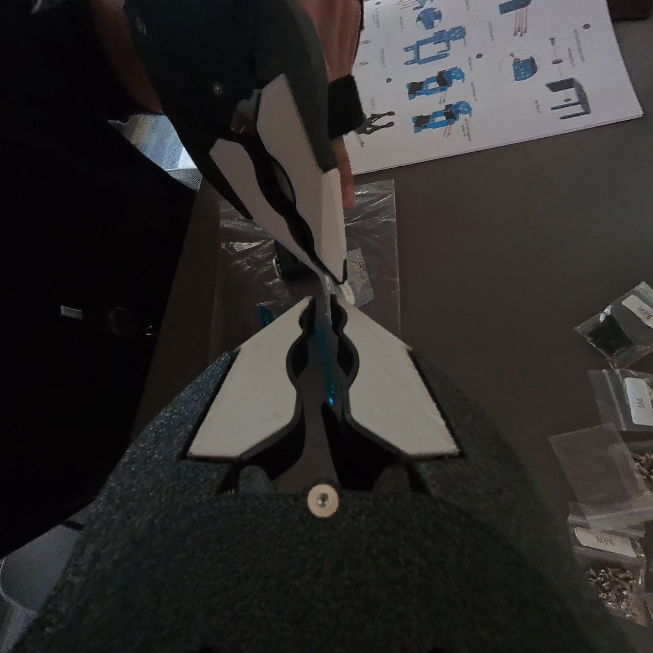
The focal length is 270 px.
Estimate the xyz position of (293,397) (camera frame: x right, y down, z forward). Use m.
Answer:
(-0.009, 0.020, 0.078)

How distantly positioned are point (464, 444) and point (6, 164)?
0.987 ft

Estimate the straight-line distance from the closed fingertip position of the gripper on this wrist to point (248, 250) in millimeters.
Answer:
155

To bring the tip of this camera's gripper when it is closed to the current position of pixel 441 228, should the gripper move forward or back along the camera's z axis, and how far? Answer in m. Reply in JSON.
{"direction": "forward", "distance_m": 0.088}

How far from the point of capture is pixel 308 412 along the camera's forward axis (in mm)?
232

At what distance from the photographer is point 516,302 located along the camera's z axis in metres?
0.217

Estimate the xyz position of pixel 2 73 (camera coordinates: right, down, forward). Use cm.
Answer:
(-21.2, -16.5, 17.9)

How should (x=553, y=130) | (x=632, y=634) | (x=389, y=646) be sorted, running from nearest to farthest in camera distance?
1. (x=389, y=646)
2. (x=632, y=634)
3. (x=553, y=130)

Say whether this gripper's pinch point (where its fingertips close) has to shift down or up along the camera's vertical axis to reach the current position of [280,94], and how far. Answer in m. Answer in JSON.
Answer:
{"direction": "up", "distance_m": 0.085}

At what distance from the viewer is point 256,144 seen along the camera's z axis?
0.147 m

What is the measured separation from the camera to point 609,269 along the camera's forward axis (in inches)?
8.20

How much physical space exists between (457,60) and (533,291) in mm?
240

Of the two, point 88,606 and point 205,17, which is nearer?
point 88,606

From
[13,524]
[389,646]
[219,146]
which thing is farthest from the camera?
[13,524]

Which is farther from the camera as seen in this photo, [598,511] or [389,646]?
[598,511]

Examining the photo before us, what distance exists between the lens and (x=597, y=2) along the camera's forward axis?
248 mm

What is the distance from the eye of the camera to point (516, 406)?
0.203 meters

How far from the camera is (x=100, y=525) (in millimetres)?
52

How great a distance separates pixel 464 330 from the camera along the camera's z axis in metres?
0.220

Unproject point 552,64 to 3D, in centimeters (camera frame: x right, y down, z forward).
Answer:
(20.4, -23.7, 24.8)

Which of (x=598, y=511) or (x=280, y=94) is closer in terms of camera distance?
(x=280, y=94)

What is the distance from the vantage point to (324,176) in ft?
0.434

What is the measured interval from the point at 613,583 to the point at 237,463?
10.36 inches

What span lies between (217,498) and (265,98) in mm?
152

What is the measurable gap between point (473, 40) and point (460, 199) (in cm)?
17.0

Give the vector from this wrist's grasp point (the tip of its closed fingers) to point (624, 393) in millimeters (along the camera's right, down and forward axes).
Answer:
(205, 61, 36)

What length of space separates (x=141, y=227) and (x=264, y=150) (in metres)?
0.191
